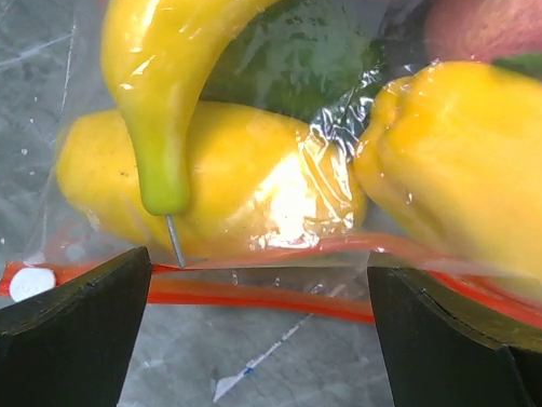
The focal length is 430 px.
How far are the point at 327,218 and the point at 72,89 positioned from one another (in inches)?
5.68

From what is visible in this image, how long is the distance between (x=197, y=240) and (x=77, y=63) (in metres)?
0.123

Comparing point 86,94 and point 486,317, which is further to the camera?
point 86,94

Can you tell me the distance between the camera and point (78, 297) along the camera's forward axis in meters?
0.098

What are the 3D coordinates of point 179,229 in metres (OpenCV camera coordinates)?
(-0.030, 0.008, 0.139)

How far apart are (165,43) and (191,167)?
38mm

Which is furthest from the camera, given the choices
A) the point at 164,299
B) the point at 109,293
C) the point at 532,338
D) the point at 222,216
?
the point at 164,299

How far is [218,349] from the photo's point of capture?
199 millimetres

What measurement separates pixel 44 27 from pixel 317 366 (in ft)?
0.687

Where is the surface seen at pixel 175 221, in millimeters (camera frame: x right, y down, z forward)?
(-31, 6, 138)

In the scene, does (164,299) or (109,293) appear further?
(164,299)

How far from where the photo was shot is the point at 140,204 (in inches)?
5.39

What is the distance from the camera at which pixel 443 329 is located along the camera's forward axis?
0.083 m

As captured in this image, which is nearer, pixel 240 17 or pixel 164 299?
pixel 240 17

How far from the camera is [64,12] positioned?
0.676 feet

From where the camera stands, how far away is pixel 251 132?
5.46 inches

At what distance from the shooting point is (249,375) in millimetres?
198

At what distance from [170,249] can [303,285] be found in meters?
0.075

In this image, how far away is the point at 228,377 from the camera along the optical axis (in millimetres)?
198

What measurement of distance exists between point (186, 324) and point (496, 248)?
137 mm

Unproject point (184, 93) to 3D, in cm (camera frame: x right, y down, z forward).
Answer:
(-2.5, -3.2, 12.2)

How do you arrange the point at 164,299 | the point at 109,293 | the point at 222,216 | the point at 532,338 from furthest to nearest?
the point at 164,299
the point at 222,216
the point at 109,293
the point at 532,338

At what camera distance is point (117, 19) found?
11.4 centimetres
